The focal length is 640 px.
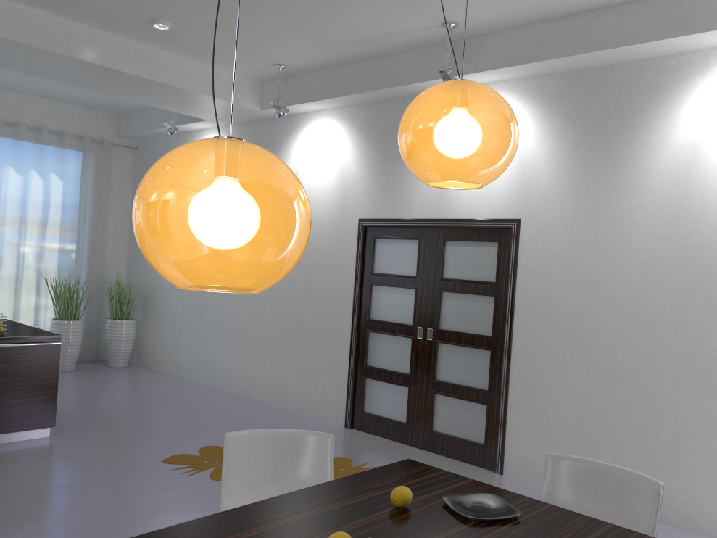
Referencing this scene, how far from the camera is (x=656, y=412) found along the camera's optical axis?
4.39 metres

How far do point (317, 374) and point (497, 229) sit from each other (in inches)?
98.6

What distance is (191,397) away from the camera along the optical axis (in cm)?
719

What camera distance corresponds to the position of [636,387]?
4485 millimetres

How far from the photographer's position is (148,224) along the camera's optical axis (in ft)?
3.90

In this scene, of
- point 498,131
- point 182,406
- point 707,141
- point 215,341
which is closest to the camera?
point 498,131

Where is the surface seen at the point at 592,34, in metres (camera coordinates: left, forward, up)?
(-1.64, 4.50, 1.64)

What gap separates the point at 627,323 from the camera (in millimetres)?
4543

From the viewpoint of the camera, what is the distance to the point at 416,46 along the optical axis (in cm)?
548

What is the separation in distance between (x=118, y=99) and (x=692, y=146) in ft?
22.0

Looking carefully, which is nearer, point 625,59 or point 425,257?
point 625,59

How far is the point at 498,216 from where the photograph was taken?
5.28 m

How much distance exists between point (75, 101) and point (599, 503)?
812 centimetres

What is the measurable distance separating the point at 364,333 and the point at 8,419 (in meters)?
3.10

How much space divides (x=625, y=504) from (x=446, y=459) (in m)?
2.88

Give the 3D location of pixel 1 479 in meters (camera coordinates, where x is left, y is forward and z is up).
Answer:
(2.40, 4.33, -1.41)

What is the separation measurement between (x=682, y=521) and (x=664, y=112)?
2.77m

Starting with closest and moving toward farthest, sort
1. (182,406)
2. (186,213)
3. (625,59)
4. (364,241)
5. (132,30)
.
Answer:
(186,213) < (625,59) < (132,30) < (364,241) < (182,406)

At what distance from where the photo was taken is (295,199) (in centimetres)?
124

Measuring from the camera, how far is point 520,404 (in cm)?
508

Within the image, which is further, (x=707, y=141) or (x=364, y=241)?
(x=364, y=241)

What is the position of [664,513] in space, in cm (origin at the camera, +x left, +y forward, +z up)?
(-206, 433, -165)

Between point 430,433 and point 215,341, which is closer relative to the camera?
point 430,433
